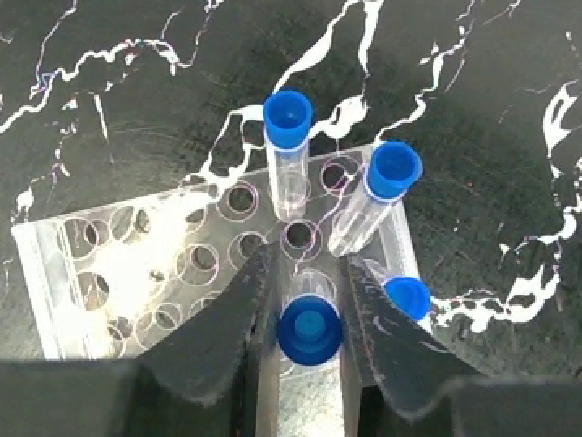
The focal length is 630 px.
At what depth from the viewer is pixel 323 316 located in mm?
127

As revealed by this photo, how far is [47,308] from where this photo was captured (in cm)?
25.3

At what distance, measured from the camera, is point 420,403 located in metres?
0.065

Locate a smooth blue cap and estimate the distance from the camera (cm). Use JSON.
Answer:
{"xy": [287, 118], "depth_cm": 17.2}

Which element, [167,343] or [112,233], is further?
[112,233]

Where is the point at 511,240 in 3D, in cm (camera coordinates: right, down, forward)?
(9.1, 0.9, 25.7)

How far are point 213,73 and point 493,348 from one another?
161 millimetres

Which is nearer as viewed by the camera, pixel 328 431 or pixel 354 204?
pixel 354 204

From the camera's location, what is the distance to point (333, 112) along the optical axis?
0.833 feet

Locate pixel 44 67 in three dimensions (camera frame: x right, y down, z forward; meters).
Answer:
(-0.097, -0.060, 0.252)

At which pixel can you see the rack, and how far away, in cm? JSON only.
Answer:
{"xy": [111, 280], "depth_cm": 25.3}

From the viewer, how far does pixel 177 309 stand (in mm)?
255

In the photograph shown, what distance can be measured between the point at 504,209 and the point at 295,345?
160 millimetres

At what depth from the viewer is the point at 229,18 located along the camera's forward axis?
0.826 ft

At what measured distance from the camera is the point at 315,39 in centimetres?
25.2

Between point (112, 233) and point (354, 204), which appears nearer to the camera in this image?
point (354, 204)

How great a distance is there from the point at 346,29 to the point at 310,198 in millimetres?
70

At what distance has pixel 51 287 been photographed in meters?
0.253

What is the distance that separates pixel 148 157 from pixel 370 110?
0.091 meters
